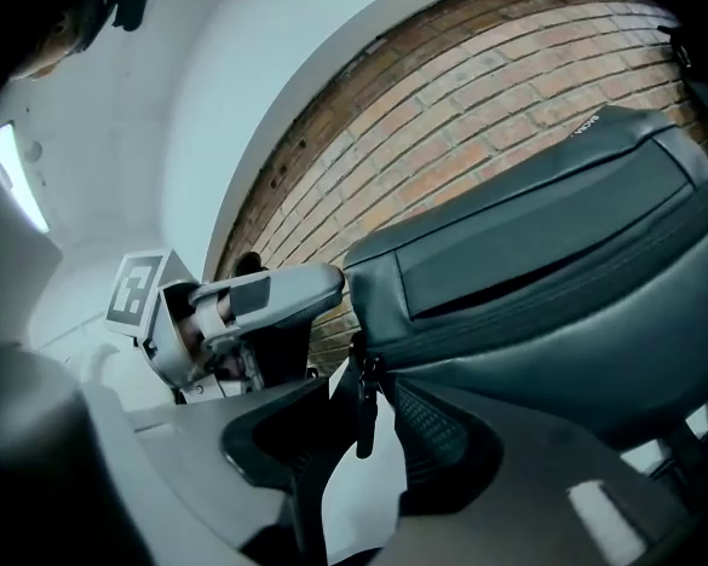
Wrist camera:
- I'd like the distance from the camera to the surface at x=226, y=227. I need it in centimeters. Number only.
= 76.4
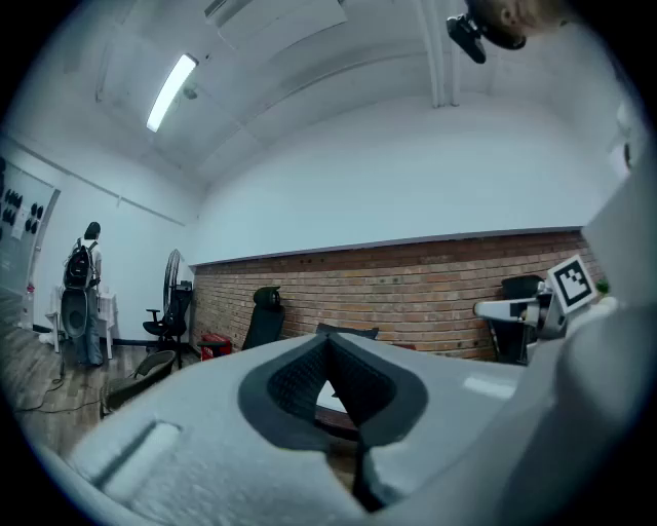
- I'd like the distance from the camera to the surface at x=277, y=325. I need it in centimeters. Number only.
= 95.0
